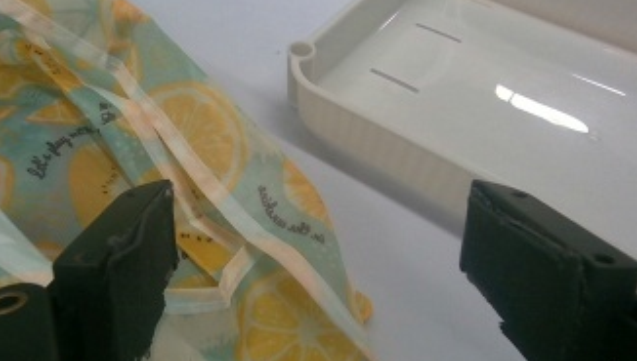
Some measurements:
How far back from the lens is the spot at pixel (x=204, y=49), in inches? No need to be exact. 12 inches
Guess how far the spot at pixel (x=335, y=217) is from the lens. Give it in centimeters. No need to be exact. 22 centimeters
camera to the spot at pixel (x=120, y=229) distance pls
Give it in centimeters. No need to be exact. 7 centimeters
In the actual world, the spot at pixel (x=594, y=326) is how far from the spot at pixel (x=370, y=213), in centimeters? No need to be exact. 16 centimeters
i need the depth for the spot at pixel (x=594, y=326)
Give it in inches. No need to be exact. 3 inches
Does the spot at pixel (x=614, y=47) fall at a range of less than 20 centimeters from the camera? No
